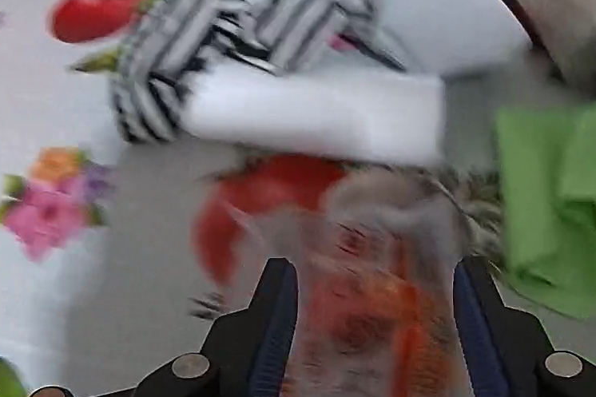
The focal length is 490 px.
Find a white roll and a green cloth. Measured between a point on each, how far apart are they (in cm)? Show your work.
White roll: pixel (334, 112), depth: about 18.8 cm
Green cloth: pixel (587, 176), depth: about 16.4 cm
Gap across the image: about 9.4 cm
Depth gap = 18.8 - 16.4 = 2.4 cm
Distance = sqrt(gap across the image^2 + depth gap^2) = sqrt(9.4^2 + 2.4^2) = 9.7 cm
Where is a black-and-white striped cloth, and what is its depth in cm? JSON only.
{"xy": [192, 29], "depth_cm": 18.5}
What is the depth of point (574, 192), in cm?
16.6
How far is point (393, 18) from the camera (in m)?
0.203
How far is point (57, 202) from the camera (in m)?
0.165
